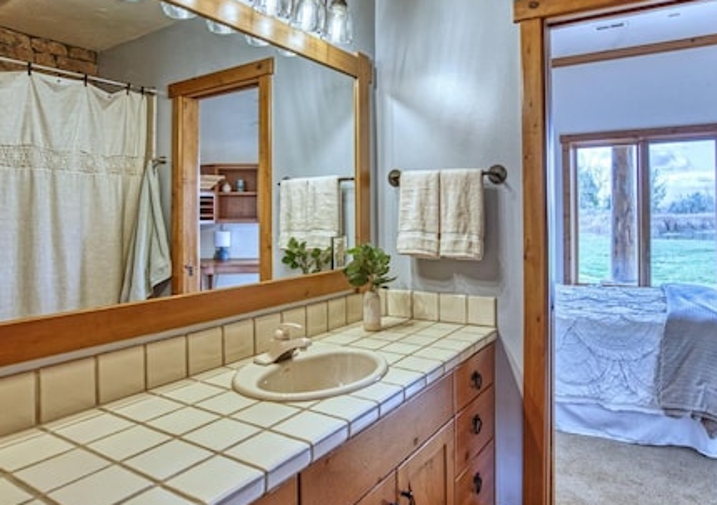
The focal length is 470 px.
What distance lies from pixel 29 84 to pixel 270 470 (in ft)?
3.19

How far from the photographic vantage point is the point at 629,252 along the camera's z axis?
4450 mm

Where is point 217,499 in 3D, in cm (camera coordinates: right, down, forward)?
(-21, 37, 76)

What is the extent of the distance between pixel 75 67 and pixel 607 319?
272 centimetres

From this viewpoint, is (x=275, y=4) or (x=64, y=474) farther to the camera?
(x=275, y=4)

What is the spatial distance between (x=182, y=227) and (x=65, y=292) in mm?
343

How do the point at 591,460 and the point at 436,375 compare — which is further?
the point at 591,460

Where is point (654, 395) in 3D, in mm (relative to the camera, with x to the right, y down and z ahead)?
(1552, 745, 2428)

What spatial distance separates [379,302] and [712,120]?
157 inches

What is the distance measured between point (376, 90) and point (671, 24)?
2.80m

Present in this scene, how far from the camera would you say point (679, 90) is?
4.02 meters

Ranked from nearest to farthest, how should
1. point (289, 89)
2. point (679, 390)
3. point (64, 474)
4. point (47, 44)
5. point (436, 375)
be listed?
point (64, 474), point (47, 44), point (436, 375), point (289, 89), point (679, 390)

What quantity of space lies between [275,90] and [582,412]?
92.1 inches

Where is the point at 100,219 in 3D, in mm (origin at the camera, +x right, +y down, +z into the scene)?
(-642, -88, 1223)

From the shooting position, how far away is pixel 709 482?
2.18 metres

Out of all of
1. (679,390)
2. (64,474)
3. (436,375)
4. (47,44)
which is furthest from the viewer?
(679,390)

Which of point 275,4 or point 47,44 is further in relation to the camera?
point 275,4

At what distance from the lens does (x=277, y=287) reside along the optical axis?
1639mm

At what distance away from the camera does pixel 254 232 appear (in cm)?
163

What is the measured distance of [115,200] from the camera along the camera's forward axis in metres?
1.25

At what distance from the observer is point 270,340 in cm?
152

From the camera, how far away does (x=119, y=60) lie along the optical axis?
1.21 m

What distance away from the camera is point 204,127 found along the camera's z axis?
4.74 ft
